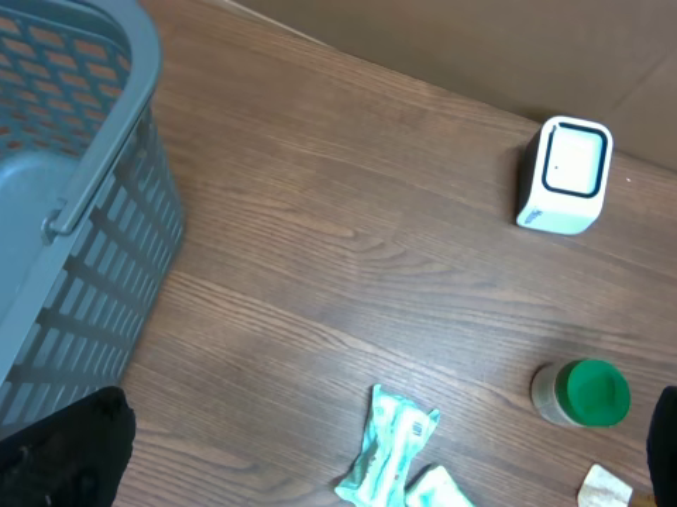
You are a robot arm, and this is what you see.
Dragging a cursor across the photo from the right edge to the left edge, which would it pass first, the green lid or the pale green packet at (399, 428)?
(A) the green lid
(B) the pale green packet
(A) the green lid
If someone at the camera is told to take the rightmost of the two, which do they pick, the green lid or the pale green packet at (399, 428)?
(A) the pale green packet
(B) the green lid
(B) the green lid
